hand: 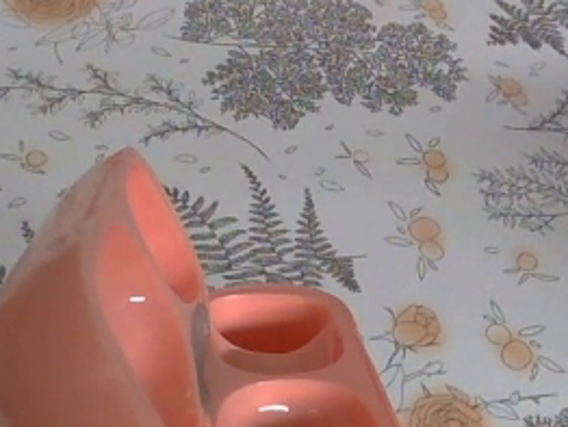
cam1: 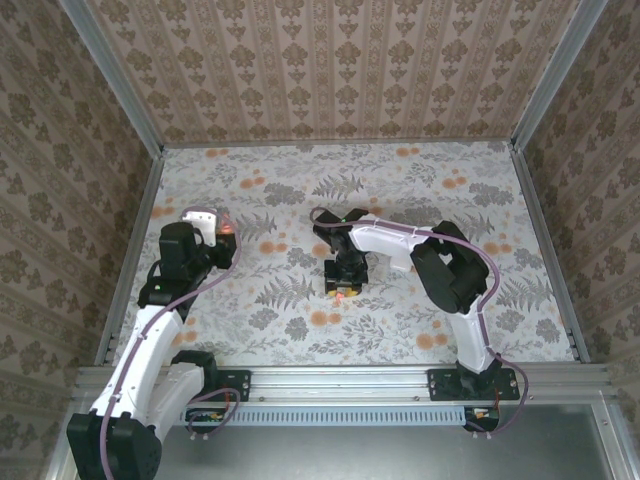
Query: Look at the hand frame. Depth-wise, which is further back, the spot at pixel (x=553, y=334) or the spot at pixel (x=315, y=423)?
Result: the spot at pixel (x=553, y=334)
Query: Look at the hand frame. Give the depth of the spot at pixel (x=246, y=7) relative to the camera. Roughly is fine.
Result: approx. 40 cm
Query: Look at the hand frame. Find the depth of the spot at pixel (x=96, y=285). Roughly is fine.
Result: approx. 7 cm
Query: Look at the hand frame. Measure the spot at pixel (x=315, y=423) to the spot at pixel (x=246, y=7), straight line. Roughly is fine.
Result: approx. 34 cm
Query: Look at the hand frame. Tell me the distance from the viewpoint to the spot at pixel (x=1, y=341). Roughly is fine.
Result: approx. 6 cm
